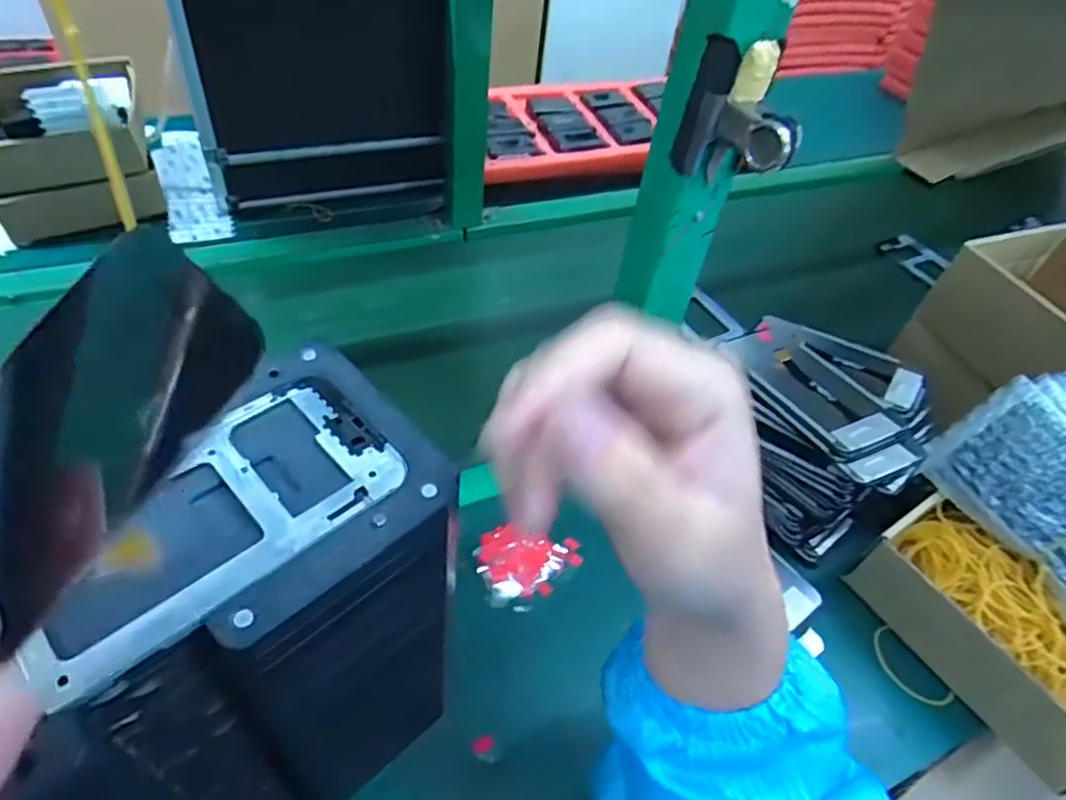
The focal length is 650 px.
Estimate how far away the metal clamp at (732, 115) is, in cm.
35.0
